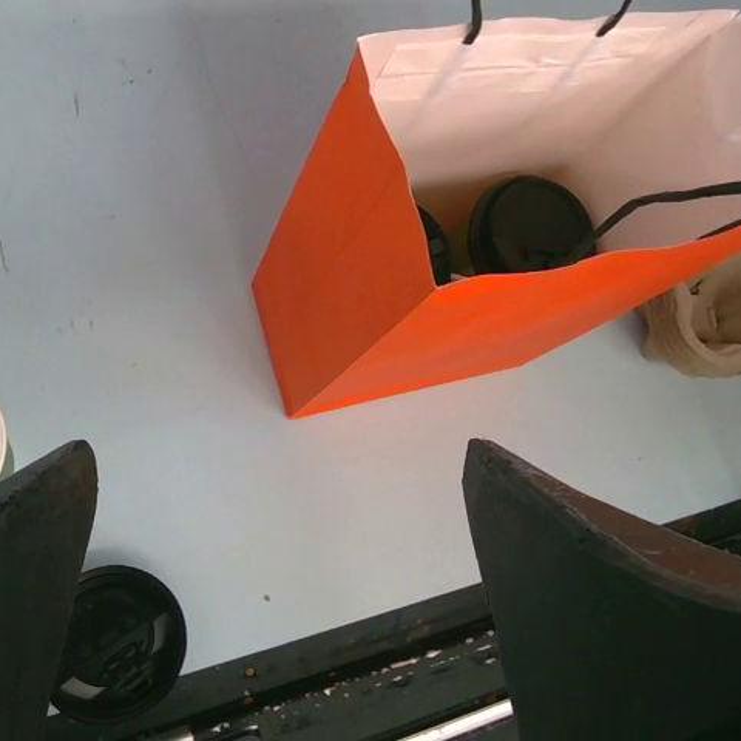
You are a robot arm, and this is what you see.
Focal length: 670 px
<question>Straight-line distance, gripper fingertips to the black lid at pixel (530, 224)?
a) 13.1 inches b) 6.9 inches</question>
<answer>a)</answer>
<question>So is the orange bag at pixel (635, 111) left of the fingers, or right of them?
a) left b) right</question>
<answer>b)</answer>
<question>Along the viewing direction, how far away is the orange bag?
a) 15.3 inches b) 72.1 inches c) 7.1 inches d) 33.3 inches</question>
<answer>a)</answer>
